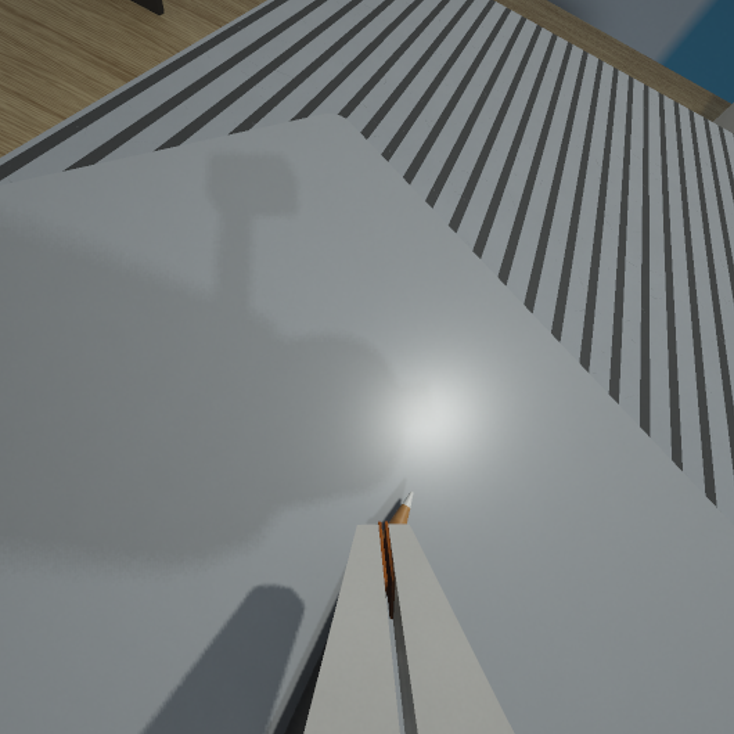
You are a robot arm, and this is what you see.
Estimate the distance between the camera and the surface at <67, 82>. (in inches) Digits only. 50.6
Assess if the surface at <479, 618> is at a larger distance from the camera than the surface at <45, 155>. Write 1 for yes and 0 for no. 0
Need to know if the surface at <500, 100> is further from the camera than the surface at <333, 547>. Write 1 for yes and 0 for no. 1
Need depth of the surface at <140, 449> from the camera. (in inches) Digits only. 5.9
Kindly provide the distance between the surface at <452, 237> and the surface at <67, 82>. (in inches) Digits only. 70.3
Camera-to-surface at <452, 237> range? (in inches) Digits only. 10.0
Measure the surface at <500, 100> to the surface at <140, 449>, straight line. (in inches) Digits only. 17.1
